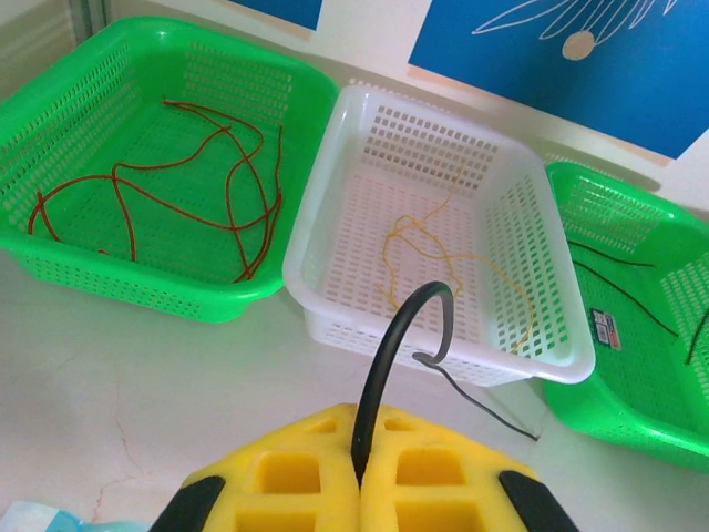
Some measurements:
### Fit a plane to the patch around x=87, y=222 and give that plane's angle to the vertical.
88°

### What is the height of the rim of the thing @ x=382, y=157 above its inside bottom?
4 inches

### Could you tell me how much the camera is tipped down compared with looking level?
48°

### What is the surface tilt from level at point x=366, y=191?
0°

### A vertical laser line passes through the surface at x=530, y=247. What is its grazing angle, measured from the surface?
14°

